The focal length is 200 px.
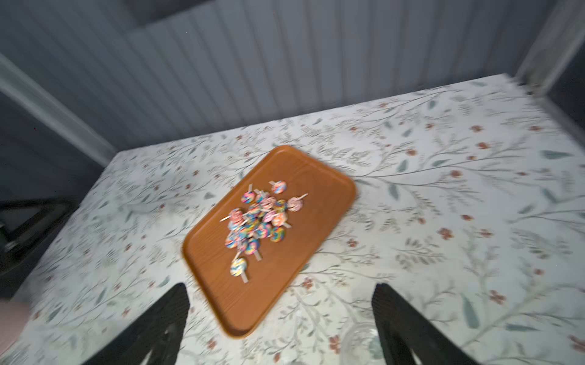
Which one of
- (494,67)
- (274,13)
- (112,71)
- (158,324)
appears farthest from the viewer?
(112,71)

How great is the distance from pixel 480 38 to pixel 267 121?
0.472m

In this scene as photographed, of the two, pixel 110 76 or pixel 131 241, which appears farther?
pixel 110 76

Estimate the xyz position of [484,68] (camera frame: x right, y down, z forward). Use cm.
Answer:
(41.8, -21.4, 42.3)

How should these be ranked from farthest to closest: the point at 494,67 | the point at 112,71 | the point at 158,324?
the point at 112,71 > the point at 494,67 > the point at 158,324

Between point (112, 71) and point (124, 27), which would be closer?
point (124, 27)

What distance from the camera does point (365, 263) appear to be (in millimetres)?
301

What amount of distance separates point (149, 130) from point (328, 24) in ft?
1.941

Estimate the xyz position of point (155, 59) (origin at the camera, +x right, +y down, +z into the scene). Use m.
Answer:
(-0.300, -0.262, 0.480)

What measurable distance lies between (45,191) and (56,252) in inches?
7.49

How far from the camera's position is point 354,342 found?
0.839 ft

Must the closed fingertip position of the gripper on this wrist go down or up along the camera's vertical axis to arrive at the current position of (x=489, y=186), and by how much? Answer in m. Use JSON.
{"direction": "up", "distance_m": 0.040}

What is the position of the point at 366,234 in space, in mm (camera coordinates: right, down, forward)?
(132, 81, 323)

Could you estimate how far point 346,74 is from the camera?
18.20 inches

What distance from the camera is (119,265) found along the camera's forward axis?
1.439ft

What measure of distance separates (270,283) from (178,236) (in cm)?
23.4

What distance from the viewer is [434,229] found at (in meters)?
0.300

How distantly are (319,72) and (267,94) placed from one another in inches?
5.39

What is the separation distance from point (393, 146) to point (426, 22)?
21.6cm

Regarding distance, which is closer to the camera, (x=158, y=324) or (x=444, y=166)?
(x=158, y=324)

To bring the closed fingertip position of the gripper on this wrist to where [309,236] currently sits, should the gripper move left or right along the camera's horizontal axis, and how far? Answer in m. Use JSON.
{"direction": "right", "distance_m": 0.043}

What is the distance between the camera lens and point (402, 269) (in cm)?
28.4

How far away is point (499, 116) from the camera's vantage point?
0.373m

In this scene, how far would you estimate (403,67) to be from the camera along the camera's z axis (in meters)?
0.437

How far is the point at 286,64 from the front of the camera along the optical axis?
0.458 metres

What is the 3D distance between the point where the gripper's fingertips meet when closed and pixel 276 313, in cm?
24.3

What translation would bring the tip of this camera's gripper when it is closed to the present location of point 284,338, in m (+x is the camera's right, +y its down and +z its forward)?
(0.001, 0.152, 0.184)
